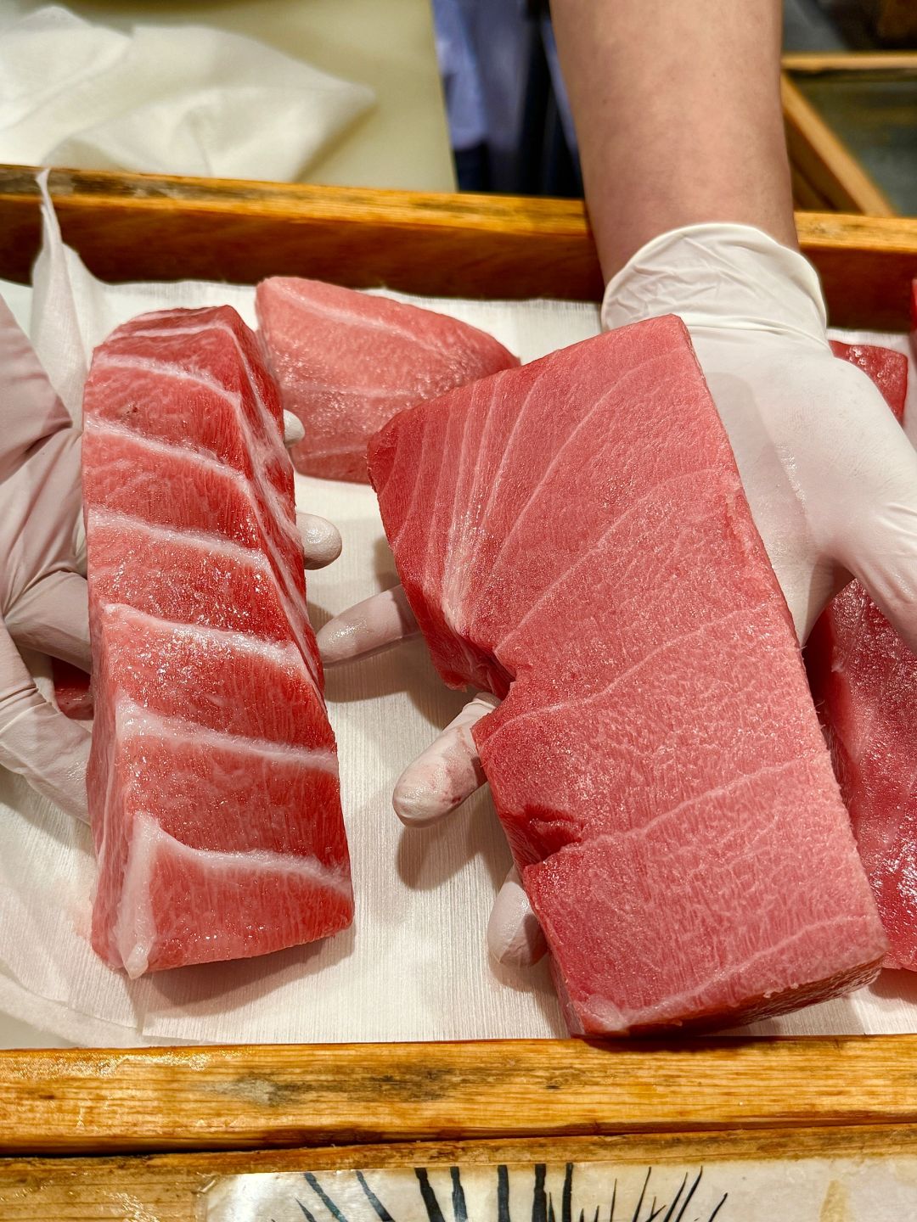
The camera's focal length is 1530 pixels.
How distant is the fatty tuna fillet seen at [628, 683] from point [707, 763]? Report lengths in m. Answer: roughly 0.034 meters
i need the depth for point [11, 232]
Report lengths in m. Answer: roughly 0.655 meters
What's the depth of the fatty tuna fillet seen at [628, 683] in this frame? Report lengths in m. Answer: roughly 0.466 meters
